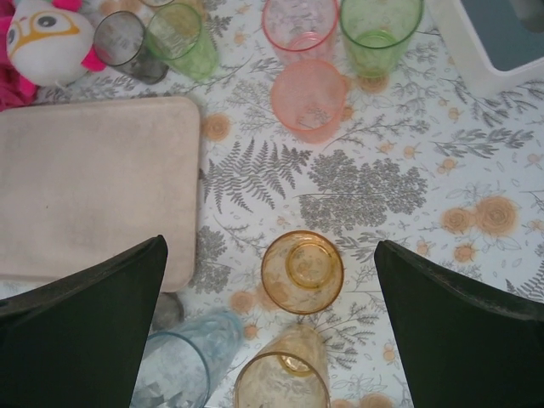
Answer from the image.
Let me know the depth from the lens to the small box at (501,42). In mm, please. Somewhere near 343 millimeters.
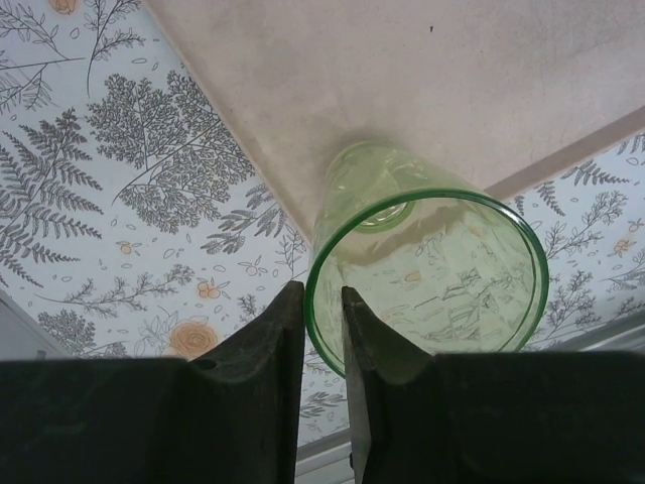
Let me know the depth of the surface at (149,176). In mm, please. Somewhere near 267 millimeters.
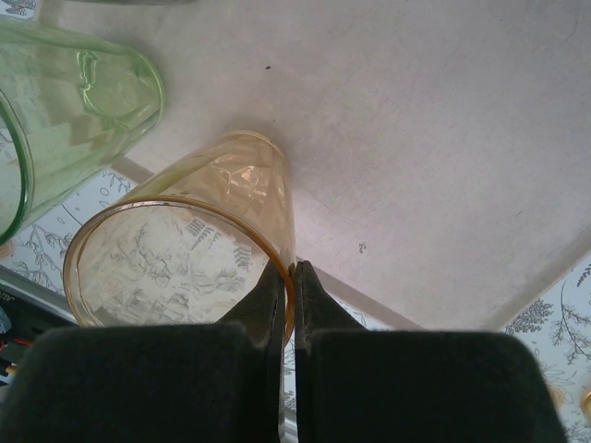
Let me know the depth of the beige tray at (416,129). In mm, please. Somewhere near 233 millimeters.
